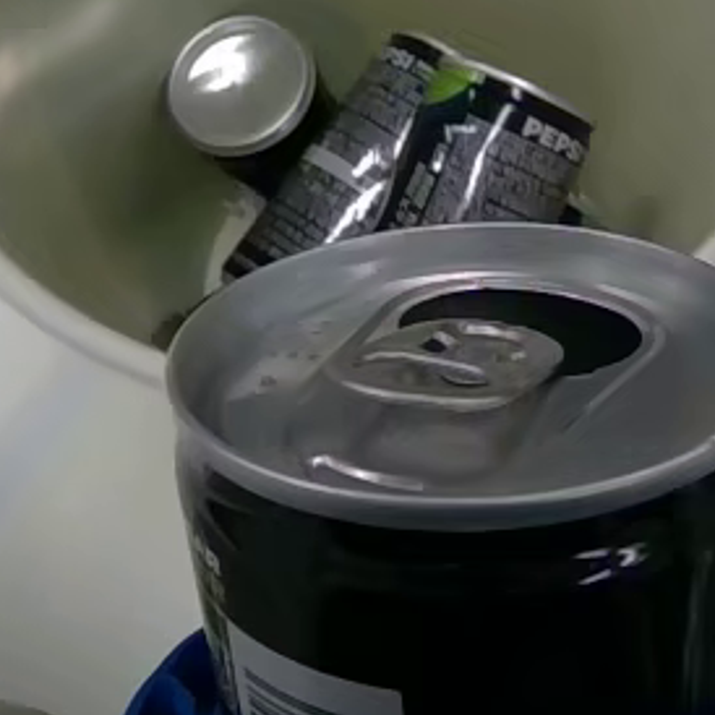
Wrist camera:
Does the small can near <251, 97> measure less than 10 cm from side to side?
Yes
